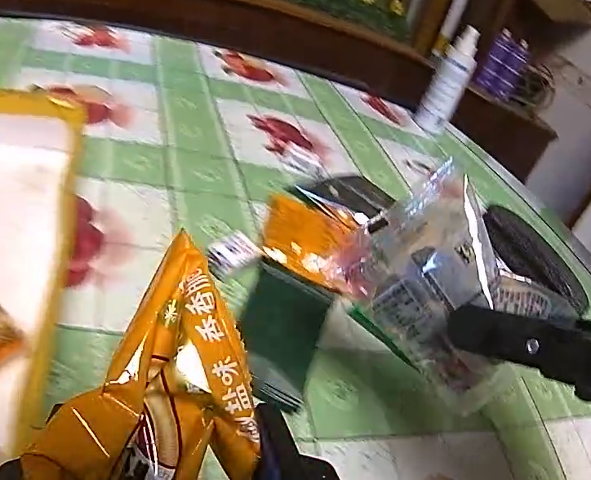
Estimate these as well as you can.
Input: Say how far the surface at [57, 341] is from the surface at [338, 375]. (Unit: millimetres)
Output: 151
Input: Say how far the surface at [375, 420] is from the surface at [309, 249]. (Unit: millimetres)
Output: 119
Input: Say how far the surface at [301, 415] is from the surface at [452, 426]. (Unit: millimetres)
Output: 104
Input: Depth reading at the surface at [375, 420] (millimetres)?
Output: 261
